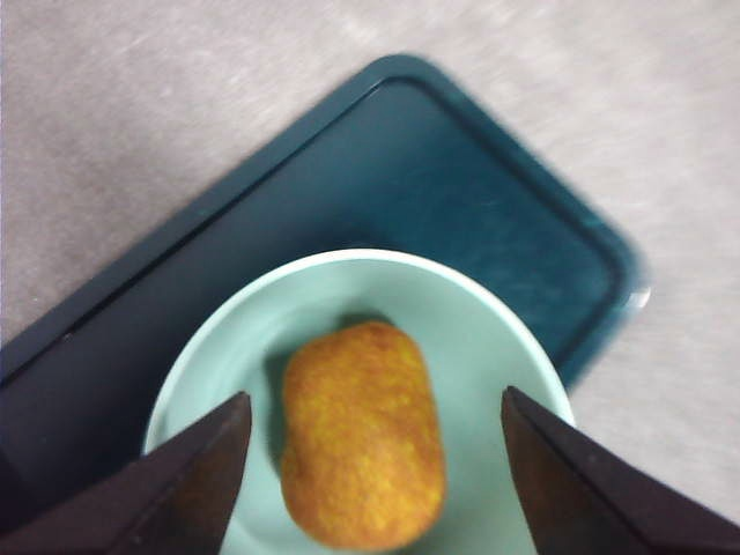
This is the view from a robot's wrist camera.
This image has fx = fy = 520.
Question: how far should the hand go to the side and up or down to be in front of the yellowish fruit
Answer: Left: 0.5 centimeters, down: 3.1 centimeters.

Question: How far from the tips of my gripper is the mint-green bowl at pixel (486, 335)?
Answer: 6.5 centimeters.

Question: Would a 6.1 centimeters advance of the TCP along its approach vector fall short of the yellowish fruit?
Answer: No.

